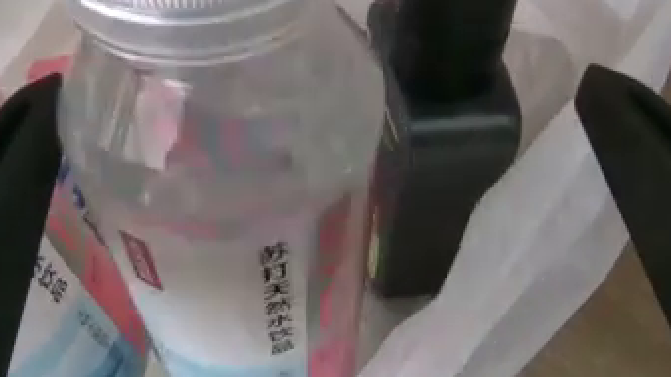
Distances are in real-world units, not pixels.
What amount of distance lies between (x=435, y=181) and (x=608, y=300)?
107 mm

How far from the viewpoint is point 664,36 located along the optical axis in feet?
0.562

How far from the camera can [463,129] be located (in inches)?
6.81

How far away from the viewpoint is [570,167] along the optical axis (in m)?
0.157

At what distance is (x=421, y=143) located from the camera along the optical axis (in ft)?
0.566

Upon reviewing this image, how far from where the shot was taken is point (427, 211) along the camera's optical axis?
193mm

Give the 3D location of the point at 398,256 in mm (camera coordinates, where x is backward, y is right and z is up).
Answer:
(-215, 20, -22)

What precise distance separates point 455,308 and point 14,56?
17.0 centimetres

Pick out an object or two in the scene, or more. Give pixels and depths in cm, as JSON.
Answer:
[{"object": "black pump bottle", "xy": [441, 147], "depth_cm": 17.4}]

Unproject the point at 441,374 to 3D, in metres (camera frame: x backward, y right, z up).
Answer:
(-0.161, 0.024, -0.043)

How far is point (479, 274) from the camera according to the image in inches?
6.21

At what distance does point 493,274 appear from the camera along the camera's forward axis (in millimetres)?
157

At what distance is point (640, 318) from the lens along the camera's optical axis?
0.245 metres
